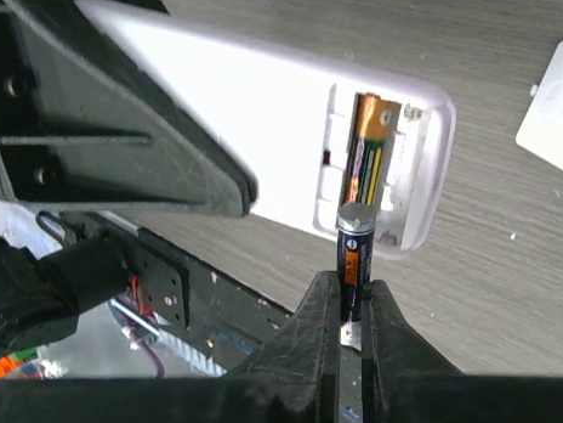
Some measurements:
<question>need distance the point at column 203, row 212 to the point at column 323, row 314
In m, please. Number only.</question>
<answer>0.082</answer>
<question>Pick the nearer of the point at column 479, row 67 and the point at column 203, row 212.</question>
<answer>point at column 203, row 212</answer>
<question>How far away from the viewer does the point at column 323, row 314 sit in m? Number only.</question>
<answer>0.106</answer>
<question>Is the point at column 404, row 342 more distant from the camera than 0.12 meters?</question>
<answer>No</answer>
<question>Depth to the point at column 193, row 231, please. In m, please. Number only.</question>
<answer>0.452</answer>
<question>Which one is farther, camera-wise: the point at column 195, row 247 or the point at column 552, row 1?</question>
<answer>point at column 195, row 247</answer>
